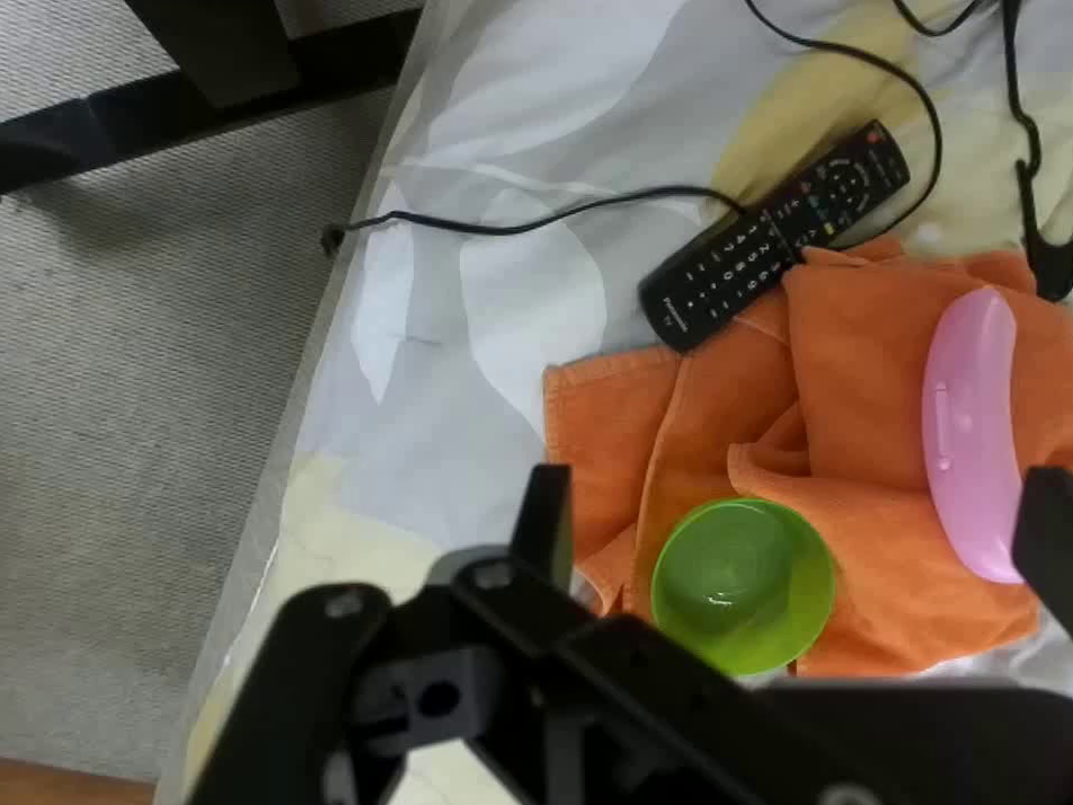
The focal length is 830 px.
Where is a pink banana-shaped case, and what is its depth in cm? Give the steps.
Position in the image: (972, 434)
Edge pixels: (965, 294), (976, 577)
Apparent size = √((976 - 965)² + (577 - 294)²) = 283 px
Physical size ≈ 17.5 cm
Distance = focal length · physical size / apparent size = 830 · 17.5 / 283 = 51.3 cm
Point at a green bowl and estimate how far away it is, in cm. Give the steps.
Position in the image: (744, 587)
Edge pixels: (672, 532), (820, 635)
Apparent size = √((820 - 672)² + (635 - 532)²) = 180 px
Physical size ≈ 11.5 cm
Distance = focal length · physical size / apparent size = 830 · 11.5 / 180 = 53.0 cm
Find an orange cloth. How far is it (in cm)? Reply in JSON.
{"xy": [856, 371], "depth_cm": 52.2}
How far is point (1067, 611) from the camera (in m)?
0.14
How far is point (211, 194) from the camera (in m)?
1.07
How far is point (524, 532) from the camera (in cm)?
13.0
